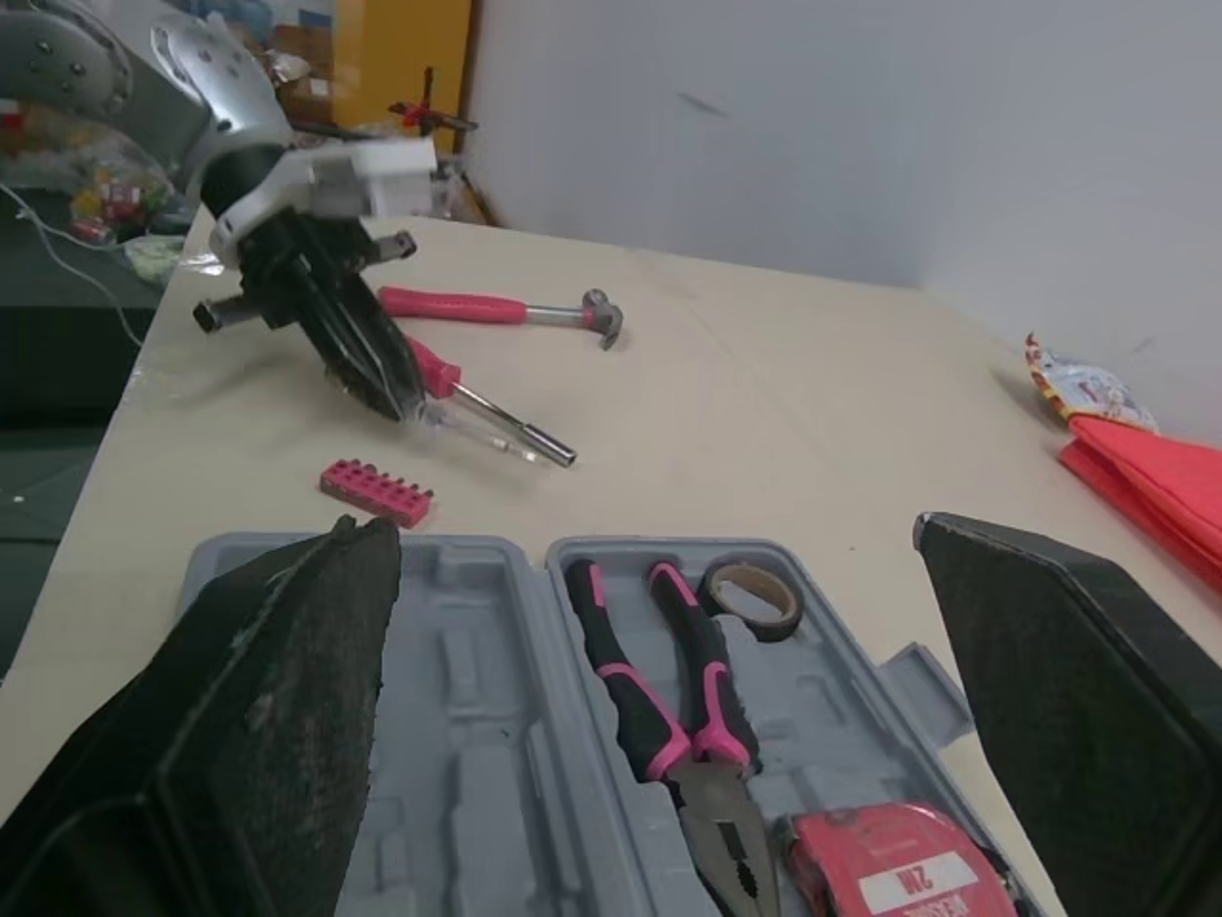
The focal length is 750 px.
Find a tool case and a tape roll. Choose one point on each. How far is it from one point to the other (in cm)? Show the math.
Tool case: at (506, 810), depth ~ 20.7 cm
Tape roll: at (774, 625), depth ~ 30.5 cm
Gap across the image ~ 10.0 cm
Depth gap = 30.5 - 20.7 = 9.8 cm
Total distance = sqrt(gap across the image**2 + depth gap**2) = sqrt(10.0**2 + 9.8**2) = 14.0 cm
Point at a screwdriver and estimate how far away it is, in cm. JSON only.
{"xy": [443, 377], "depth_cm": 40.7}
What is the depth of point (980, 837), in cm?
24.0
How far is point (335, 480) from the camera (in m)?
0.323
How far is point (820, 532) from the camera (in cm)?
39.6
